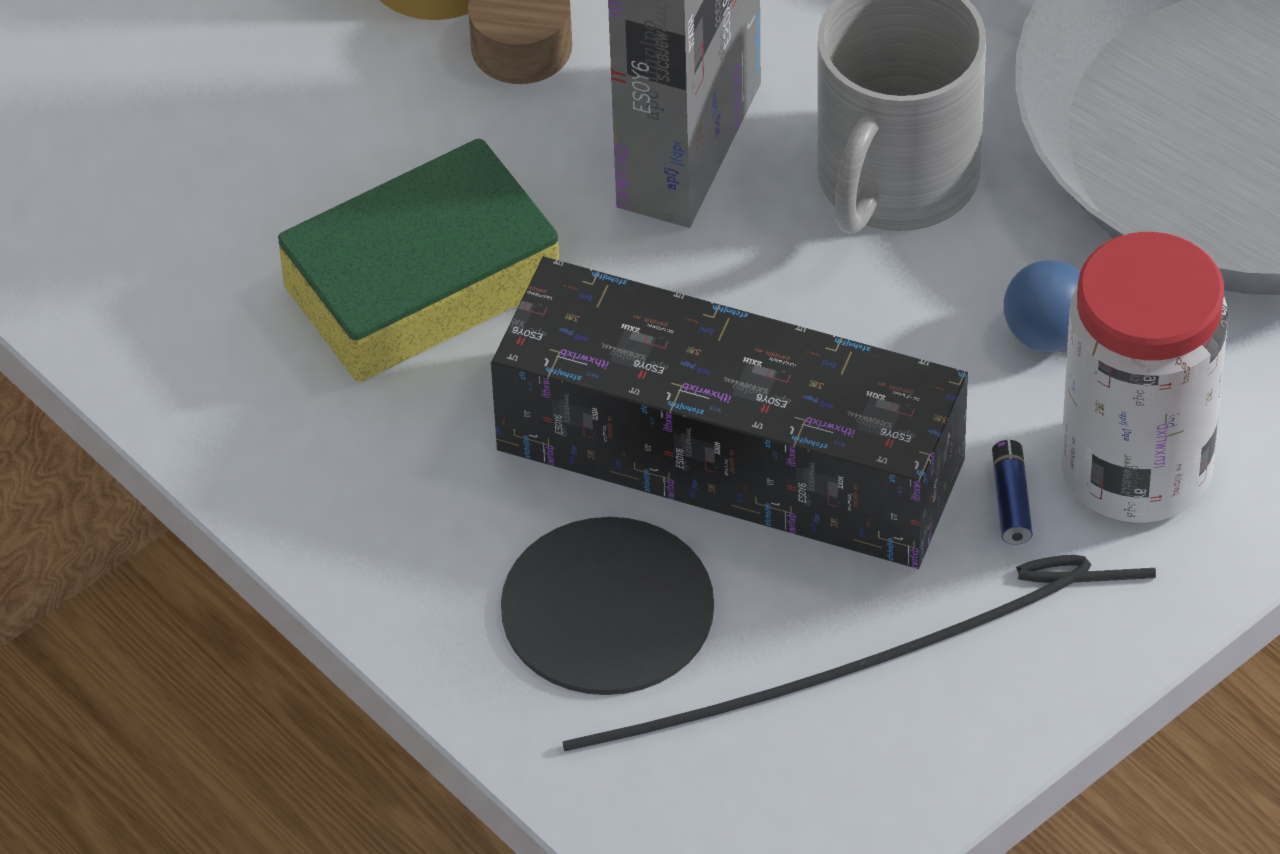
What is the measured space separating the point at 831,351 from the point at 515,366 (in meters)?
0.143

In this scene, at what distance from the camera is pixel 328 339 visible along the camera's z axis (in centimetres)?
260.0

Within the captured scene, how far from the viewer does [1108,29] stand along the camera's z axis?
8.874ft

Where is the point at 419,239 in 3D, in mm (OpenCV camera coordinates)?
(-103, -88, 2596)

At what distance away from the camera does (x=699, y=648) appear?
2494 millimetres

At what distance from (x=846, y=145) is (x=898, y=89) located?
111mm

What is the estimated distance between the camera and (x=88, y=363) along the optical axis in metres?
2.604

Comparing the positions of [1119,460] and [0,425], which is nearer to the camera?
[1119,460]

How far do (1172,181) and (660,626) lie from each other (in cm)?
35.5

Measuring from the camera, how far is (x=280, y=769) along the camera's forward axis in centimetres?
345.2

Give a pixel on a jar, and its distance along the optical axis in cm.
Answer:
[1143, 377], 244.2 cm

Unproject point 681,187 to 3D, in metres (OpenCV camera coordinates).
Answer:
(0.020, -0.113, 2.623)

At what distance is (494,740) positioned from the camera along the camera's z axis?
2.469 meters

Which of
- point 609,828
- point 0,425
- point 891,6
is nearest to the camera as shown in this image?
point 609,828

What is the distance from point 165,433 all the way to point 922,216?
37.3cm

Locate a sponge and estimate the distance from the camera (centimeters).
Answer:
[416, 259], 258.9 centimeters

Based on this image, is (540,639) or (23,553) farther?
(23,553)

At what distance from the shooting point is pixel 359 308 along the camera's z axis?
257.2cm

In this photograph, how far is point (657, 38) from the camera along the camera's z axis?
2545mm
